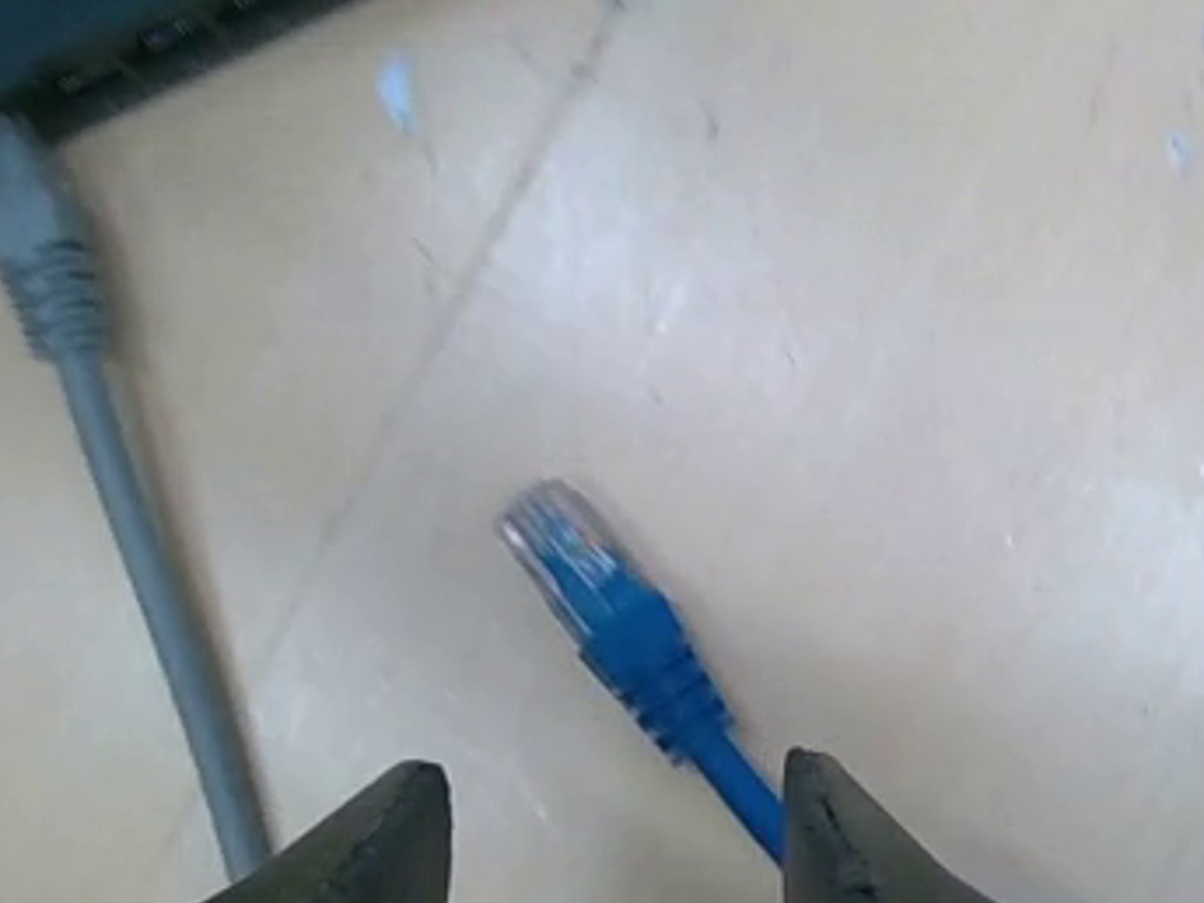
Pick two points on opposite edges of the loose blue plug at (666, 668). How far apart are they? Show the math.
True size ≈ 1.3 cm
Endpoints: (619, 699), (695, 649)
Apparent size = √((695 − 619)² + (699 − 649)²) = 91 px
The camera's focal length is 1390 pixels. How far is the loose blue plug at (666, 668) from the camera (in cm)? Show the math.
Distance = focal length × true size / apparent size = 1390 × 1.3 / 91 = 19.9 cm
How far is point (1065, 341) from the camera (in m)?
0.194
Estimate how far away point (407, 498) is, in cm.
20.7
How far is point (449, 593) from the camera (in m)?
0.207
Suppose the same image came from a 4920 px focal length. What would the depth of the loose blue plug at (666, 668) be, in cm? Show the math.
Distance = focal length × true size / apparent size = 4920 × 1.3 / 91 = 70.3 cm
